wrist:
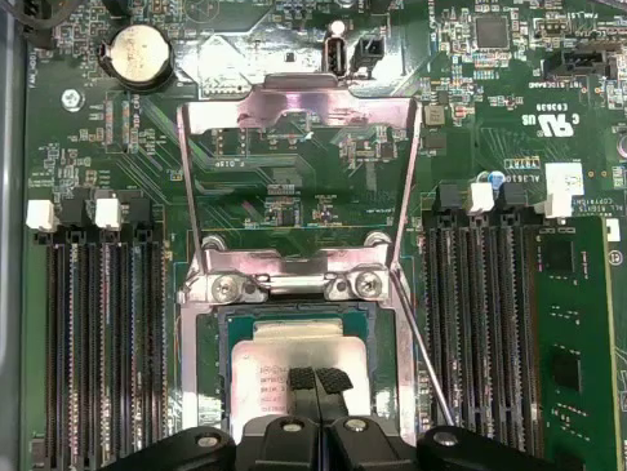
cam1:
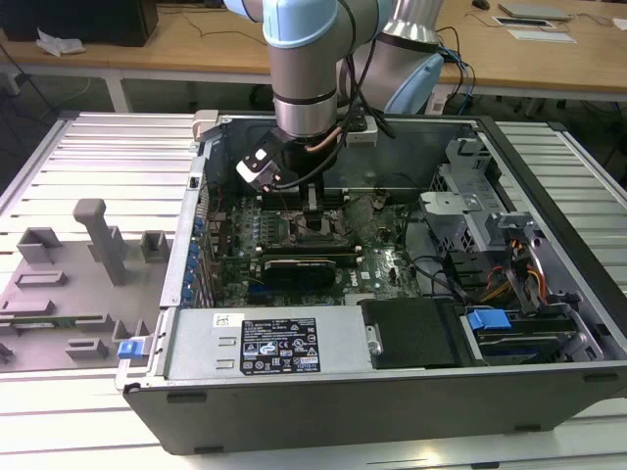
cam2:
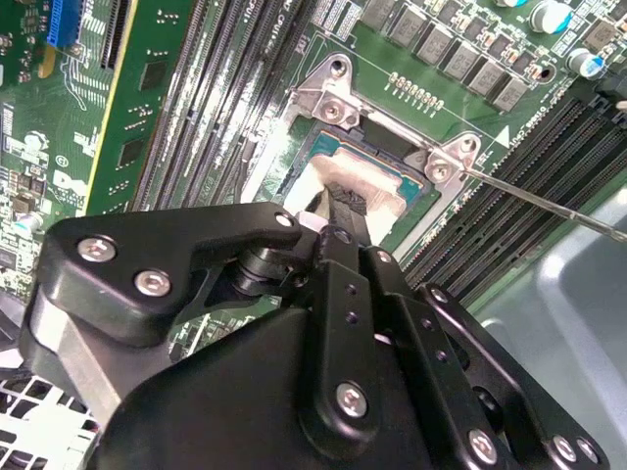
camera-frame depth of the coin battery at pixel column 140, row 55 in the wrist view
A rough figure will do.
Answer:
17 centimeters
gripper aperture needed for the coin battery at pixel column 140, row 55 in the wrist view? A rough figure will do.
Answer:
2 centimeters
